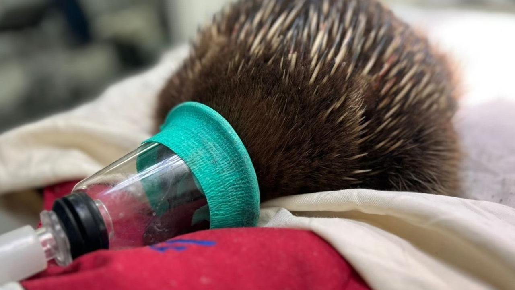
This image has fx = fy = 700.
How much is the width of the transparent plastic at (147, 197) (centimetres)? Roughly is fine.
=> Approximately 6 centimetres
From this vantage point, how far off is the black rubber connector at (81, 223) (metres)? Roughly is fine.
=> Approximately 0.31 metres
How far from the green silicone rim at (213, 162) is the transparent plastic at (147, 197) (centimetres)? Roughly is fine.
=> Approximately 4 centimetres
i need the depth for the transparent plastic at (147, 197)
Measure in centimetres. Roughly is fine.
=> Approximately 33 centimetres
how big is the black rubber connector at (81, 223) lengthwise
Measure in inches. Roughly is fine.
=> Approximately 1 inch
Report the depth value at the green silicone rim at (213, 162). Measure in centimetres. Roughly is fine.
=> Approximately 34 centimetres
